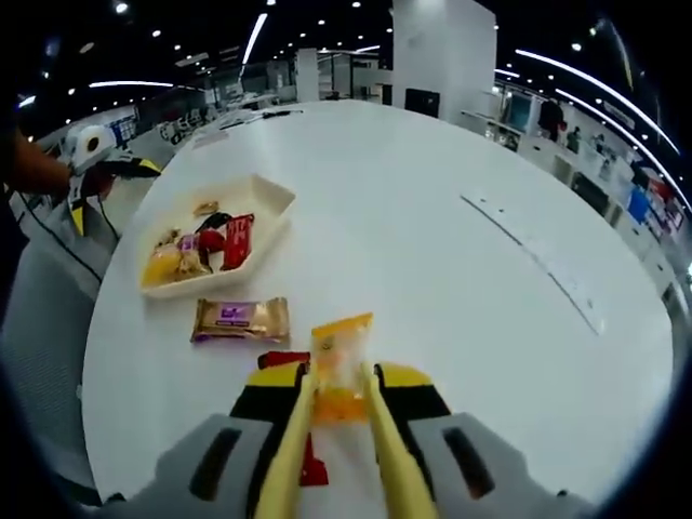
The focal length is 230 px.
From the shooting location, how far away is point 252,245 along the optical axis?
0.230 metres

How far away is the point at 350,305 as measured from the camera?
0.602 ft

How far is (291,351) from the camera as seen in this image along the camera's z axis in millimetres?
151

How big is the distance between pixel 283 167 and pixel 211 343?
13.67 inches

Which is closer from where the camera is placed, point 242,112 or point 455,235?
point 455,235

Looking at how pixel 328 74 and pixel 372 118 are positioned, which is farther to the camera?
pixel 328 74

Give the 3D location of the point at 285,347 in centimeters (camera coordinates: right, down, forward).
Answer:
(-4.1, 6.0, 15.7)

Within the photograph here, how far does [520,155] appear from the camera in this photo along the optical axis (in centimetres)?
139.7

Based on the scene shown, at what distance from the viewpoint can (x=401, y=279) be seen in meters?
0.201

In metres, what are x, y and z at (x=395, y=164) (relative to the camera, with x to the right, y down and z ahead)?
(0.100, -0.190, 0.392)

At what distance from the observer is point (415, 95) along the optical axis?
79.29 inches

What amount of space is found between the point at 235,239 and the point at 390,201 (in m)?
0.202

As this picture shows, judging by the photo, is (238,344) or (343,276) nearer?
(238,344)

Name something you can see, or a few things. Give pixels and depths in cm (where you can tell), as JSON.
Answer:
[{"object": "orange snack packet", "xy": [342, 363]}, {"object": "white desk", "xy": [434, 216], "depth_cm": 27.1}, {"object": "red wrapper", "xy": [287, 359]}, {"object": "brown-and-purple snack bar", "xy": [240, 319], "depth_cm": 15.2}]

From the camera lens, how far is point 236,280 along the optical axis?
187 mm

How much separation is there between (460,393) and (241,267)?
19.0cm

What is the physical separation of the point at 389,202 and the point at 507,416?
0.909 ft

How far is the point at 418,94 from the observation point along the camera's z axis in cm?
198.1
